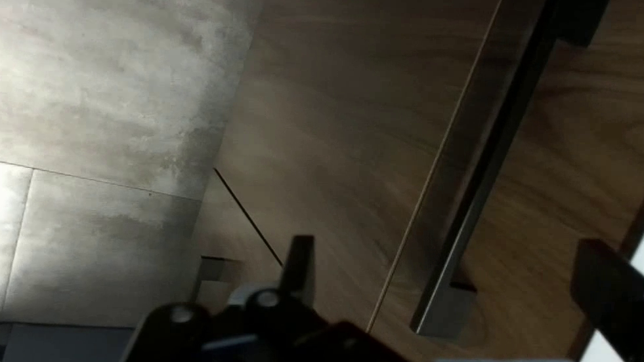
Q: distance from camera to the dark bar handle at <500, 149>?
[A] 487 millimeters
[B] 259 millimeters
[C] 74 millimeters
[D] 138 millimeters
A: B
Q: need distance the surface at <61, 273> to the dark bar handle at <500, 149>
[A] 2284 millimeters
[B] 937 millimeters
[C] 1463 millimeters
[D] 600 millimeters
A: B
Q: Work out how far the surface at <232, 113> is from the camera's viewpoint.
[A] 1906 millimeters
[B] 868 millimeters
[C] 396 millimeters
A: B
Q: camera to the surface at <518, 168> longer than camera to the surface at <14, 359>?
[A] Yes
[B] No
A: B
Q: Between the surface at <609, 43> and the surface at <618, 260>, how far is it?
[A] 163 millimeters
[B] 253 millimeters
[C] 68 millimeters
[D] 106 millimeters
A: A
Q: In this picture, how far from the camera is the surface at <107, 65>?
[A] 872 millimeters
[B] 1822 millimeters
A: A
